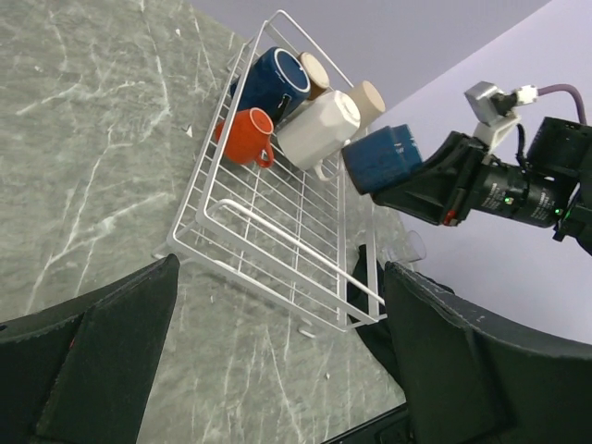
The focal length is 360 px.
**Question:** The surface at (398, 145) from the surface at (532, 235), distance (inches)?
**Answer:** Around 20.8 in

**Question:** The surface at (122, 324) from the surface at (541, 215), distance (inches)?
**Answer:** Around 17.6 in

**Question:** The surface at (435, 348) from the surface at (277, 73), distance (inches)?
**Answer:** Around 17.6 in

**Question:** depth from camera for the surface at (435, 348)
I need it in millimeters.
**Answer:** Around 93 mm

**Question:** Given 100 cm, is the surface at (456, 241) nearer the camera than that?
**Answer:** Yes

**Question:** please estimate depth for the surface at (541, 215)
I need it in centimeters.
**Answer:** Around 40.5 cm

